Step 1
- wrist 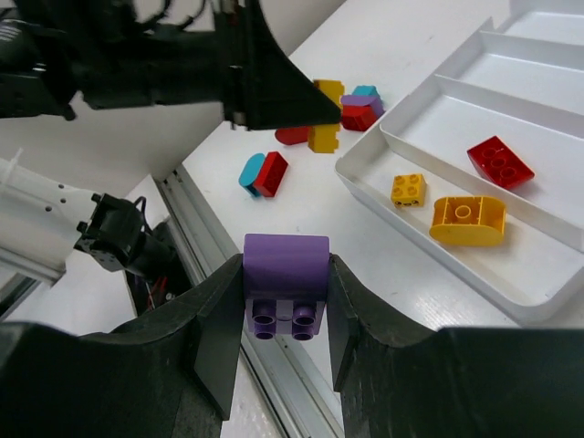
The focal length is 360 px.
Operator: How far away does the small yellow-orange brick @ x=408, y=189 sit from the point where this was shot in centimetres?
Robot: ~38.9 centimeters.
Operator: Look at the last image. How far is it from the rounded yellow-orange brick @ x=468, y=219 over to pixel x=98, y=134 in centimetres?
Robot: ~70.1 centimeters.
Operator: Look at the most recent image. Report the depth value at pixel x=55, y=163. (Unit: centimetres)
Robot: ~70.0 centimeters.
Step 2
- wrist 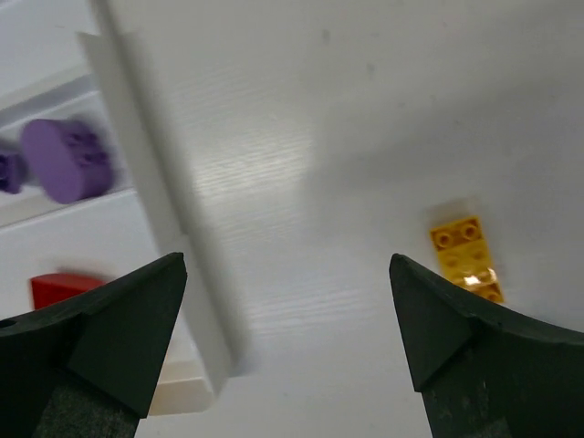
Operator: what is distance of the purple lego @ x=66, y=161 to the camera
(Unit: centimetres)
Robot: ~24.9 centimeters.
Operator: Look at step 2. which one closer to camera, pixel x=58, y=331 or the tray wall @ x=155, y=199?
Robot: Pixel x=58, y=331.
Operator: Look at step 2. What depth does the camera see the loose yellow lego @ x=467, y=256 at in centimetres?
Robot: ~23.0 centimeters.
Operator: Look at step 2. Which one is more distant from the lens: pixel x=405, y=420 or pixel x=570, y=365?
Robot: Pixel x=405, y=420.
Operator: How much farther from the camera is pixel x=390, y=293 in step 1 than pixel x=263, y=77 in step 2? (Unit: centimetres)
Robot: 11.7 centimeters.
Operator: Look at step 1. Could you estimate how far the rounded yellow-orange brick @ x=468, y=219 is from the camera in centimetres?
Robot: ~31.4 centimeters.
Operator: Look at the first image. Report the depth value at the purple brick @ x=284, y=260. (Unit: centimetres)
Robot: ~13.1 centimeters.
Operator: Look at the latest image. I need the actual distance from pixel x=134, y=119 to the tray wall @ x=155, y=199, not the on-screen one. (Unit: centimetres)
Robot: ~6.0 centimeters.
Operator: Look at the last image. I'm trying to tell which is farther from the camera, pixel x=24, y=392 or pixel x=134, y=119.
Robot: Pixel x=134, y=119.
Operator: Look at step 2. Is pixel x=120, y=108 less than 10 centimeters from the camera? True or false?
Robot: False.
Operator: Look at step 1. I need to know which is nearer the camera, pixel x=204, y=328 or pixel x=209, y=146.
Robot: Pixel x=204, y=328.
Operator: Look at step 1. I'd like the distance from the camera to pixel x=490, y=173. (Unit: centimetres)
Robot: ~34.8 centimeters.
